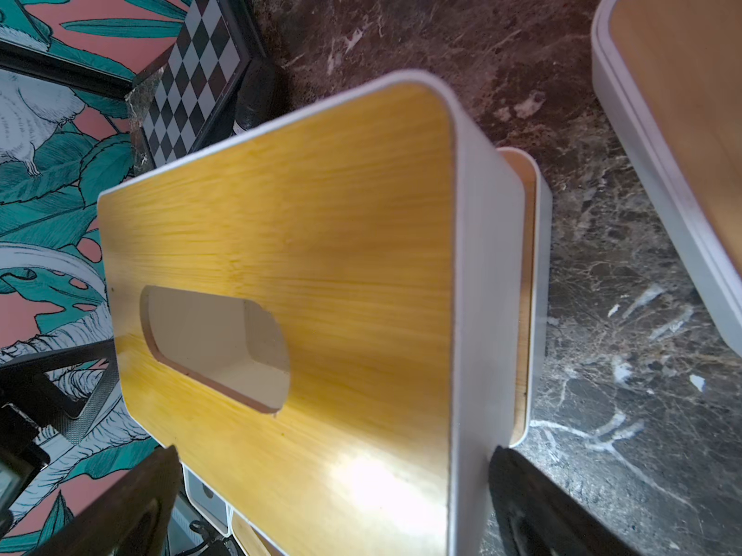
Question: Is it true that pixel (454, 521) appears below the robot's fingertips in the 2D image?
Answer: Yes.

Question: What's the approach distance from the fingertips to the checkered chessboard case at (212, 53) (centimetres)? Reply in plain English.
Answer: In the pointing direction, the distance still to close between the jaws and the checkered chessboard case at (212, 53) is 34.5 cm.

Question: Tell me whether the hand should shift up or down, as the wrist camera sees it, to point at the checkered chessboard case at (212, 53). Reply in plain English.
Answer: To be aimed dead at the checkered chessboard case at (212, 53), I should move in my camera view up.

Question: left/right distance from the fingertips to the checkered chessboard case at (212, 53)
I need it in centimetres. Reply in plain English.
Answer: In the left-right direction, the checkered chessboard case at (212, 53) is displaced from the claw by 13.2 cm left.

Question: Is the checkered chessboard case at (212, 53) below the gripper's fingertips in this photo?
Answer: No.

